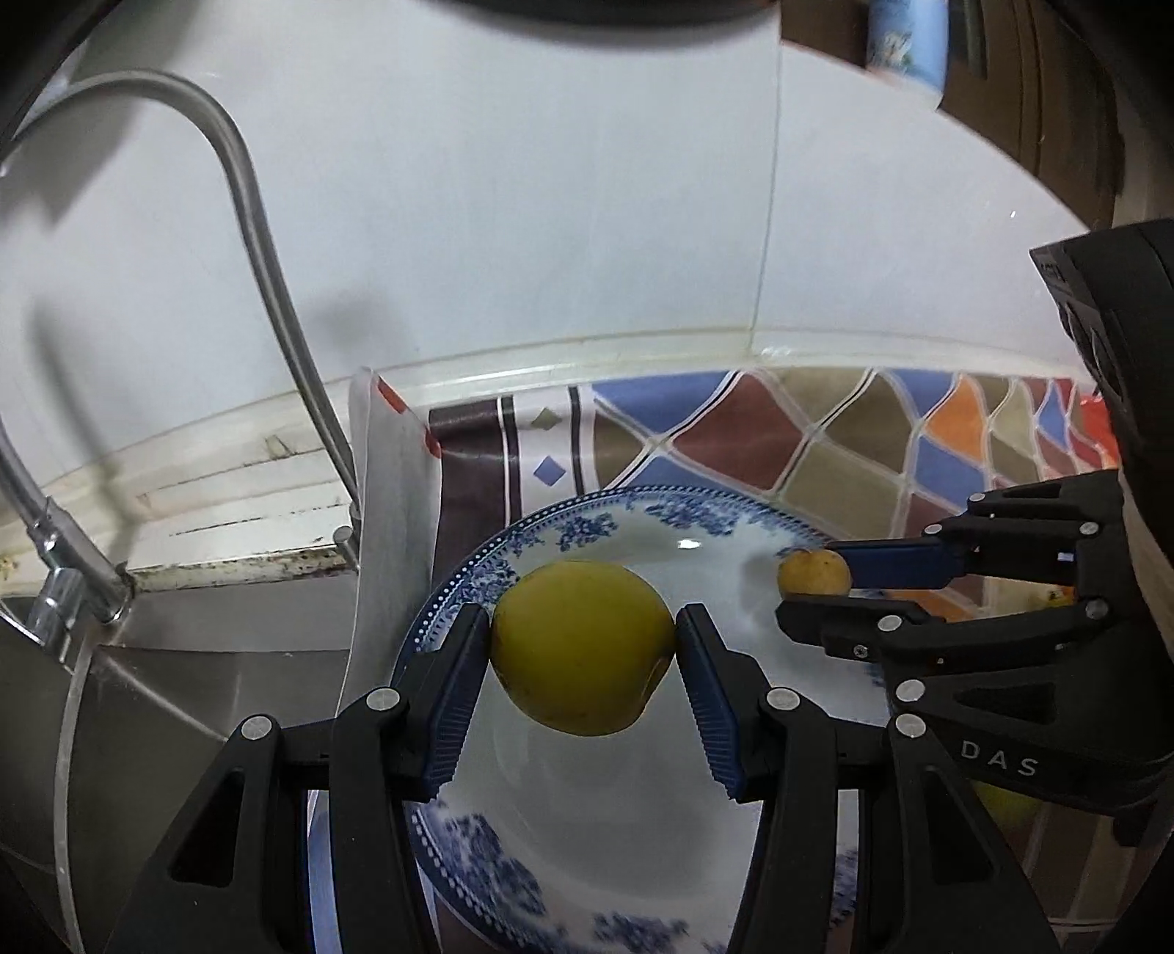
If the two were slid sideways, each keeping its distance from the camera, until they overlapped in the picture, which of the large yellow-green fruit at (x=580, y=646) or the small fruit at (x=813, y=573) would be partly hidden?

the small fruit

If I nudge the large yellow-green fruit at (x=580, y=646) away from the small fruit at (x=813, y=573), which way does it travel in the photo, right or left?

left

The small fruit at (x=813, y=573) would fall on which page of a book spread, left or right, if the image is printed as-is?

right

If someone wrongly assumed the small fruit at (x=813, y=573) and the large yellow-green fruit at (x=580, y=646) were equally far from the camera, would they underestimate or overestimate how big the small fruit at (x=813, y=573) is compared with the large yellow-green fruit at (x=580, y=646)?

underestimate

